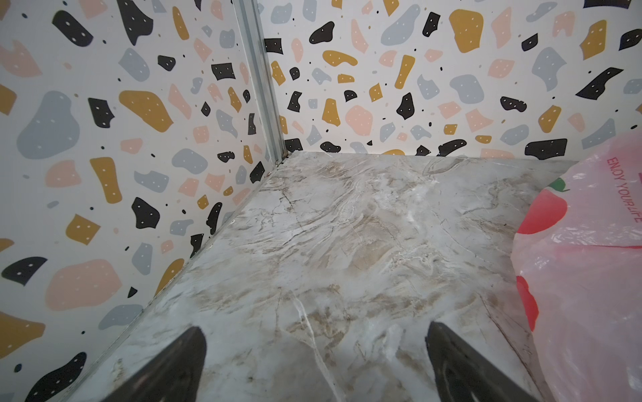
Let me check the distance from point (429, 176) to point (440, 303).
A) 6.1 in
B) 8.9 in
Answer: B
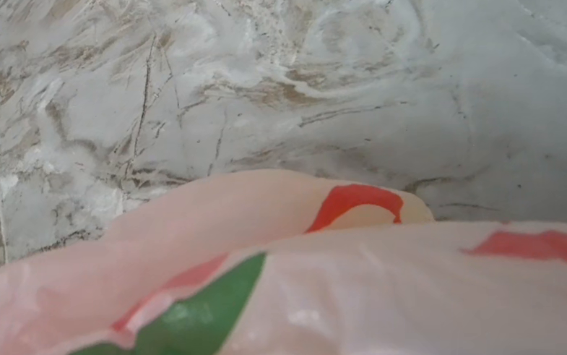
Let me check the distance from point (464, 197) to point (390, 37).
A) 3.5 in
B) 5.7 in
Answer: A
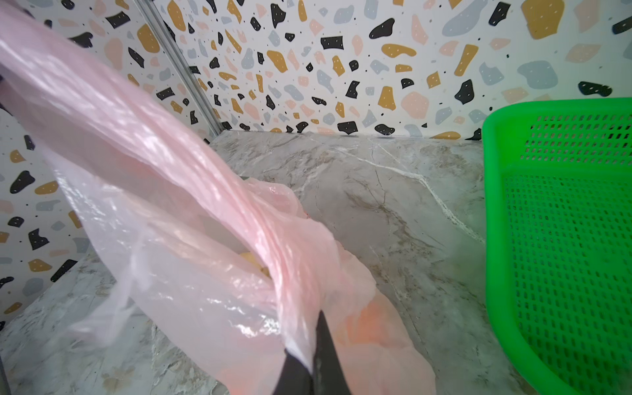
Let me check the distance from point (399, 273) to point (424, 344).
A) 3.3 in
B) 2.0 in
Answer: A
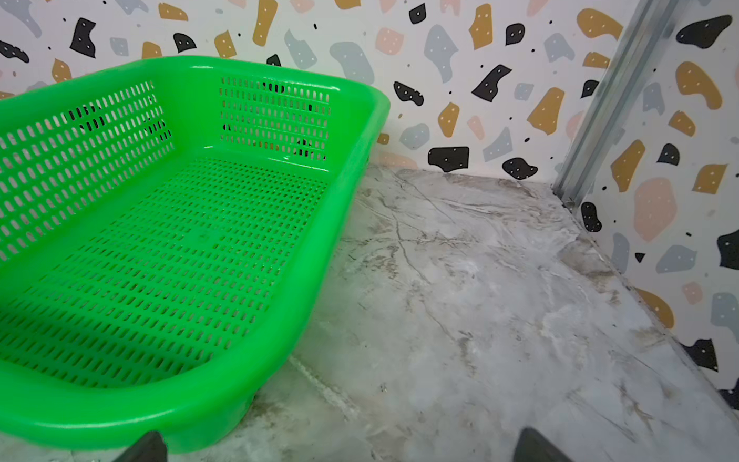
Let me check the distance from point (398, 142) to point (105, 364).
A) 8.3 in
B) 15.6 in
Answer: B
